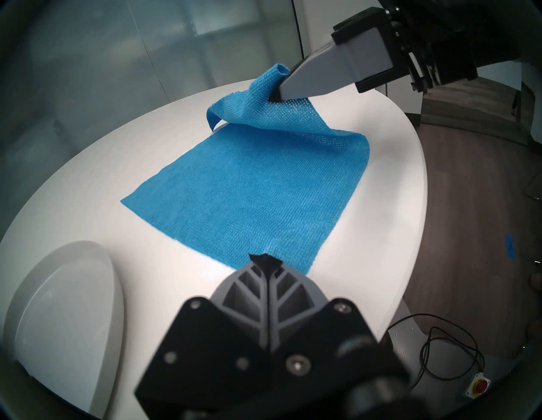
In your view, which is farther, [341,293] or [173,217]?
[173,217]

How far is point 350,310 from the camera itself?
7.3 centimetres

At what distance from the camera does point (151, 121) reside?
54.4 cm

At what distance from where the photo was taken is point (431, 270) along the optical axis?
0.753 metres

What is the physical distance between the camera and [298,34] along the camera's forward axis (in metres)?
1.523

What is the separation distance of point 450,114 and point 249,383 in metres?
2.316

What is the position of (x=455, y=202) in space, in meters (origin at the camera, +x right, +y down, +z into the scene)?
(0.993, -0.031, 0.960)

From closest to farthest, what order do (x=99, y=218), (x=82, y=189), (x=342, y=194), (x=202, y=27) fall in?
1. (x=342, y=194)
2. (x=99, y=218)
3. (x=82, y=189)
4. (x=202, y=27)

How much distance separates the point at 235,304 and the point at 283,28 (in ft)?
6.210

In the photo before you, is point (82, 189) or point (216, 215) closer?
point (216, 215)

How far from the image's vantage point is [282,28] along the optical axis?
1.359 meters

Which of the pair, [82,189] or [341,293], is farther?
[82,189]

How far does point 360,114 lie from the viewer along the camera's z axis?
0.814 ft

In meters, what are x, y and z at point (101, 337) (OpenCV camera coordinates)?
(-0.105, 0.081, 0.105)

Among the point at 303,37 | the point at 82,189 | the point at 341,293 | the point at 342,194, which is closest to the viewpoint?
the point at 341,293

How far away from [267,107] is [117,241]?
0.179 metres

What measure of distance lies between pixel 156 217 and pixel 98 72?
2.860 feet

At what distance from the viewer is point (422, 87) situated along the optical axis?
10.7 centimetres

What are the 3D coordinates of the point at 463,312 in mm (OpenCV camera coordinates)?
(700, 376, 589)

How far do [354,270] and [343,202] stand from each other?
5.4 centimetres

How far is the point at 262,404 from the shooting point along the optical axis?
0.133ft

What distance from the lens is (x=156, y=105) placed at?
85.4 centimetres

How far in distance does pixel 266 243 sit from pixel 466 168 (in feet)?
5.337
